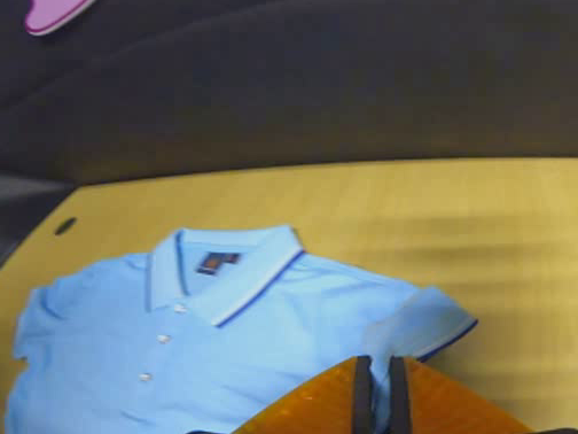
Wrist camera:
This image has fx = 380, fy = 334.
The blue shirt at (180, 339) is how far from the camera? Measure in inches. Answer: About 11.8 in.
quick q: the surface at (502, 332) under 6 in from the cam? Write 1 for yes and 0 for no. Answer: 0
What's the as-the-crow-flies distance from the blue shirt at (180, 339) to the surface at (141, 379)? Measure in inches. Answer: About 2.3 in.
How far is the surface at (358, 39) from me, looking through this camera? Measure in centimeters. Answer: About 28.3 cm.
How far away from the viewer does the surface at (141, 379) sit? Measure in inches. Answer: About 11.0 in.
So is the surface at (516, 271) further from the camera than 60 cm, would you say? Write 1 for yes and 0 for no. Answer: 0
